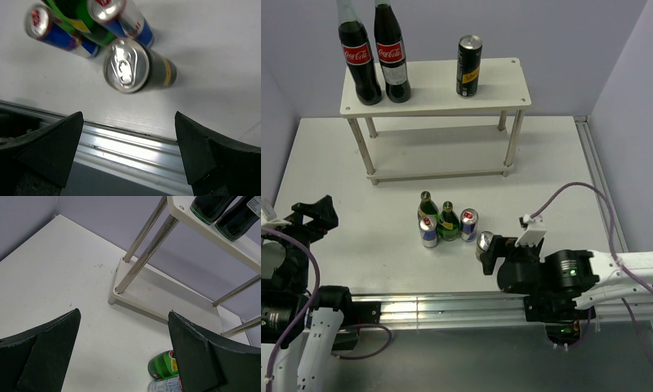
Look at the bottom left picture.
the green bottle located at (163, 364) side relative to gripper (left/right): Right
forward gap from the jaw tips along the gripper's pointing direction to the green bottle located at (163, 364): 4.7 centimetres
